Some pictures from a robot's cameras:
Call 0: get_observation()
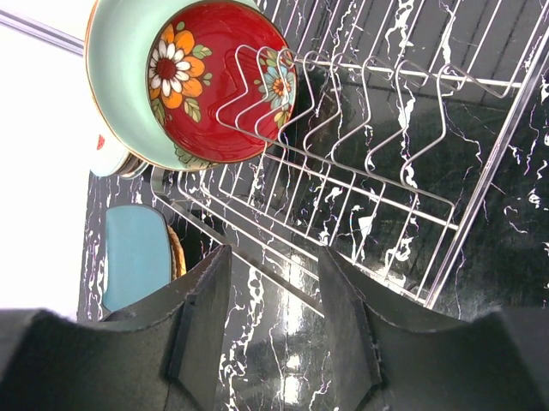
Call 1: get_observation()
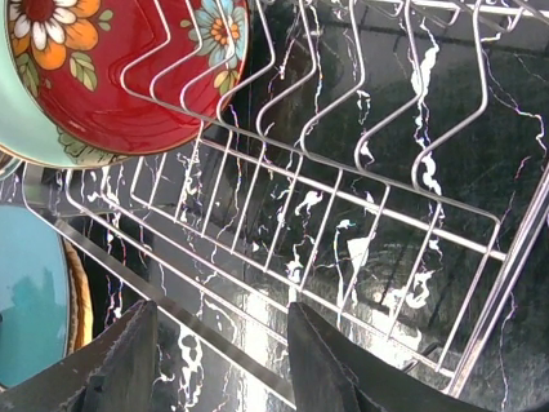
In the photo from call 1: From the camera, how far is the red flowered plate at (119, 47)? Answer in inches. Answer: 13.0 inches
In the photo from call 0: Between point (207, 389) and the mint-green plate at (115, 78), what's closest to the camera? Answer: point (207, 389)
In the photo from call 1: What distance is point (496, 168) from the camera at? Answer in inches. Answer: 10.9 inches
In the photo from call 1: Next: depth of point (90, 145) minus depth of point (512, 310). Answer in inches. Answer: 2.6 inches
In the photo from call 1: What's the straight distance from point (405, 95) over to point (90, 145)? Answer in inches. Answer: 7.9 inches
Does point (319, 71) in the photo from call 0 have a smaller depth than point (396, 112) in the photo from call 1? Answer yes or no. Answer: no
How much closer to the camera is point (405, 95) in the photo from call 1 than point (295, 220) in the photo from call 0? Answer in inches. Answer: 2.7 inches
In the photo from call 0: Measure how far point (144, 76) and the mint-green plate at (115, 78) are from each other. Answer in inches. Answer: 1.0 inches
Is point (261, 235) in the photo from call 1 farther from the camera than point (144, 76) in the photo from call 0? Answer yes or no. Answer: yes
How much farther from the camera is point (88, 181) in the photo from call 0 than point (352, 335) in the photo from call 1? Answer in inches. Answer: 18.0 inches
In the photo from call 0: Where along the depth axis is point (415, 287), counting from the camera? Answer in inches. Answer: 11.4 inches
